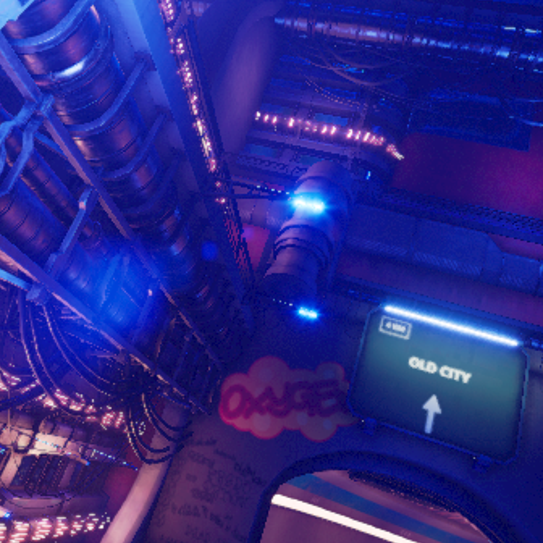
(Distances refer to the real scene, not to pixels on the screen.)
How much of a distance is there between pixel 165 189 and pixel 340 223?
17.5 m

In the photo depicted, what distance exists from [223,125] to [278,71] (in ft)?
40.9

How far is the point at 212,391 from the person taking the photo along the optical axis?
25630 mm

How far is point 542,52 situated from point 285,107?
2033 cm

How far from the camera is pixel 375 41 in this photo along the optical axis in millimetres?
42871

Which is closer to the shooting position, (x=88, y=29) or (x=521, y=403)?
(x=88, y=29)

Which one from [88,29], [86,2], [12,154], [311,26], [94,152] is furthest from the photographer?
[311,26]

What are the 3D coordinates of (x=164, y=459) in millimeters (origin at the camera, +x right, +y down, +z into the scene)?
(-4860, 8253, 23149)

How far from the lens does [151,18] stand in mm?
8827

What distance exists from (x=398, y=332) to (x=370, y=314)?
158cm

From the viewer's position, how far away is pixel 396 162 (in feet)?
146

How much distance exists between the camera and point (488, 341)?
2647 cm

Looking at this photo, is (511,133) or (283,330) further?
(511,133)

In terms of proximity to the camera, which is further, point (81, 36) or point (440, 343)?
point (440, 343)

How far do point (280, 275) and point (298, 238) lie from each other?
2.25 metres

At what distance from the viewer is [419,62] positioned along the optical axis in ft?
140

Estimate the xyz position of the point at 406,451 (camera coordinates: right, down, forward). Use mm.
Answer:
(6177, 8319, 25380)

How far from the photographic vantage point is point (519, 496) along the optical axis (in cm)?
2449

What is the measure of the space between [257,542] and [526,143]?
120 feet

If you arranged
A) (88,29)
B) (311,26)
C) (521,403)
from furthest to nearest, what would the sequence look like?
1. (311,26)
2. (521,403)
3. (88,29)

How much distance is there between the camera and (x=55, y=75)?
25.6 feet

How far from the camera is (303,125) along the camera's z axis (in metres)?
44.0

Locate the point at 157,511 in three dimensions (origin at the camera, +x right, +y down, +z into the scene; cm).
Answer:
(-551, 1127, 2489)
